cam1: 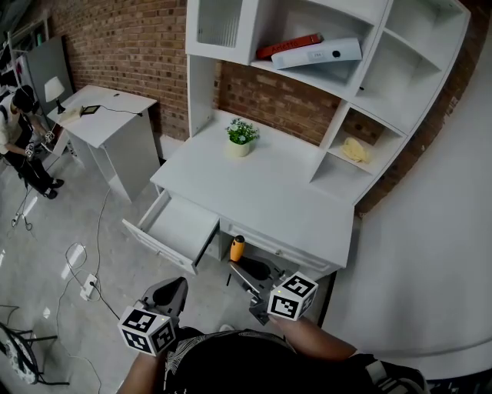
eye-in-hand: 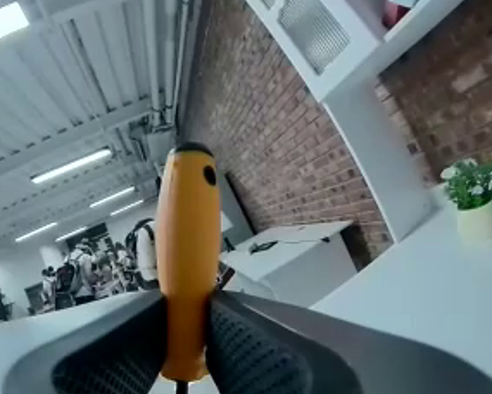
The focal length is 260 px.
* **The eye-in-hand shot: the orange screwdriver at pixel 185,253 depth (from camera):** 4.0 inches
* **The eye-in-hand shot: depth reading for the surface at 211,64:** 79.7 inches
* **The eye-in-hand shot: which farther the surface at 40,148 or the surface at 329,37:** the surface at 40,148
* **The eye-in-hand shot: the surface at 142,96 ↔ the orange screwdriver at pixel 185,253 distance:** 140.8 inches
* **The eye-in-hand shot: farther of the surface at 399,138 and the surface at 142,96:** the surface at 142,96
